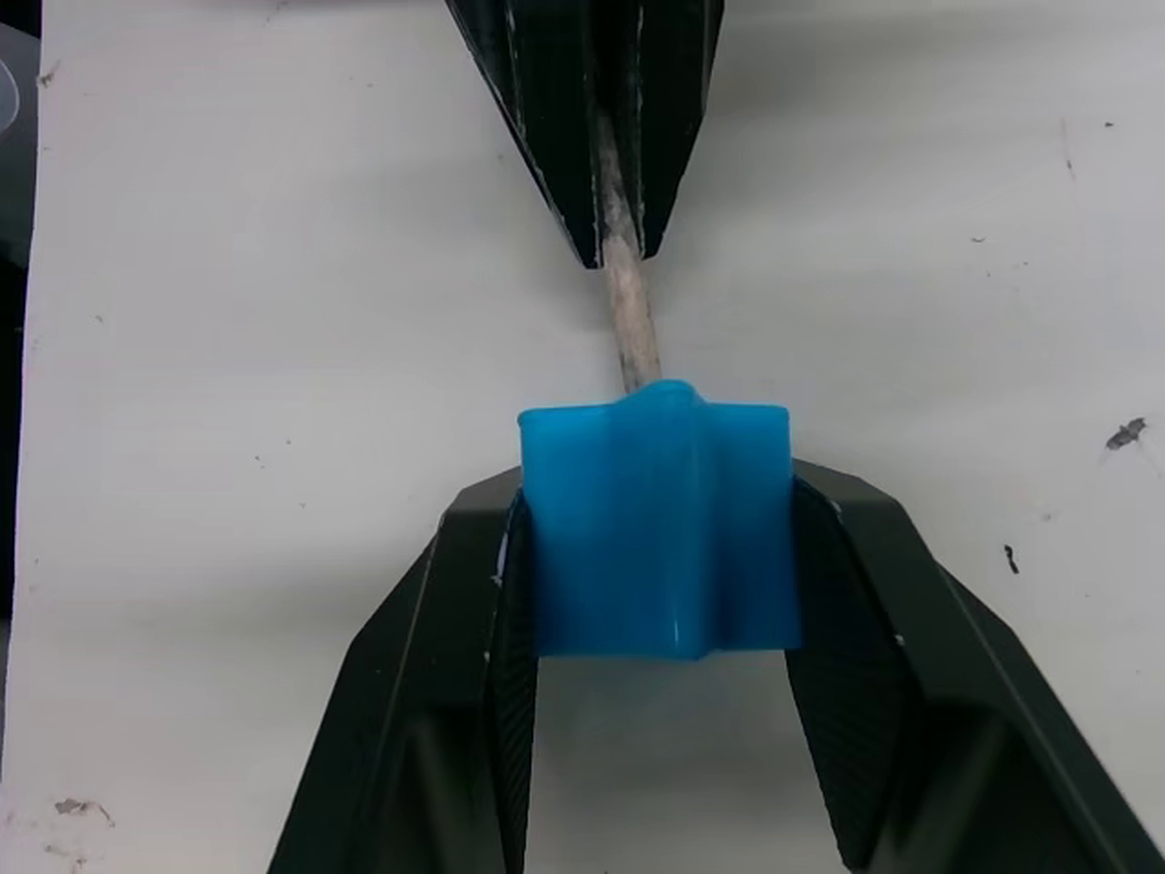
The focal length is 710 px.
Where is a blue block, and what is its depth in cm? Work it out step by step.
Pixel: (658, 492)
Endpoints: (652, 385), (667, 658)
Span in pixels = sqrt((667 - 652)**2 + (658 - 385)**2) = 273 px
Real span ~ 3.0 cm
Distance = focal length * real span / span in pixels = 710 * 3.0 / 273 = 7.8 cm
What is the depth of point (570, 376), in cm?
10.6
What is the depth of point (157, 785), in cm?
9.4
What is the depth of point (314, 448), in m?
0.103
